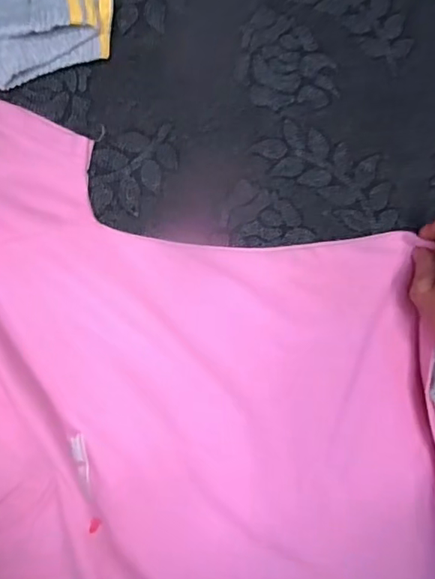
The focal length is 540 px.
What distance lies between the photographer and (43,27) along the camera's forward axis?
0.388m

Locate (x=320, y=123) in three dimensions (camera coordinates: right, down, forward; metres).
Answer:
(0.087, -0.143, 0.480)

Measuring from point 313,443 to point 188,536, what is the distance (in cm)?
12.2

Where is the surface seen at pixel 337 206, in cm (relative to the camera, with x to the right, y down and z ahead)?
(10.0, -7.1, 47.7)

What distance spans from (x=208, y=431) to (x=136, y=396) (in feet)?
0.208

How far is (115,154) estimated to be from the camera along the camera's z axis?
1.427ft

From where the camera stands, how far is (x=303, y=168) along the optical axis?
1.551 ft

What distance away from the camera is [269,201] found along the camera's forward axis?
1.517ft

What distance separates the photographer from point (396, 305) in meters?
0.475

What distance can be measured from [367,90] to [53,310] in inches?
13.02

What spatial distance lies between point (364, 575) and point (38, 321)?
0.327 metres

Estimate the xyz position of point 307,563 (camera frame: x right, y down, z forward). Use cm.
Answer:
(6.9, 21.6, 43.9)

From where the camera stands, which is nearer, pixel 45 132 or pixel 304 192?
pixel 45 132

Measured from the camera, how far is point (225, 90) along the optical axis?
45.8 centimetres

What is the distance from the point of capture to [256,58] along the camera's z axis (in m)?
0.468

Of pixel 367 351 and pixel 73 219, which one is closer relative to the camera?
pixel 73 219

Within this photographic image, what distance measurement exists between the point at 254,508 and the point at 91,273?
0.223 meters

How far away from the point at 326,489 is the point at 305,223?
0.217 metres

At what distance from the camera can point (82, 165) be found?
41.2 cm

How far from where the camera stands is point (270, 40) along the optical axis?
0.472 m

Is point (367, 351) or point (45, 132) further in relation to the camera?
point (367, 351)
